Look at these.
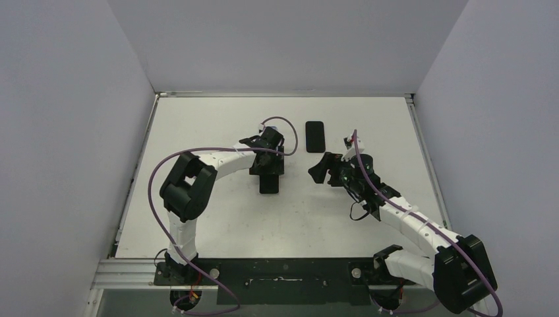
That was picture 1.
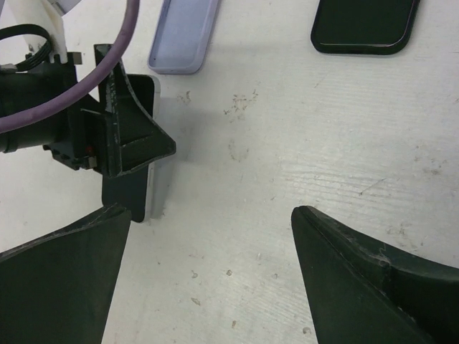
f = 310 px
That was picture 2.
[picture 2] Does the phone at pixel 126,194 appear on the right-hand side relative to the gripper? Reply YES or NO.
NO

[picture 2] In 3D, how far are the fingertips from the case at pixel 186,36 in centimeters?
26.5

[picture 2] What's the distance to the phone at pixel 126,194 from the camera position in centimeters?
32.6

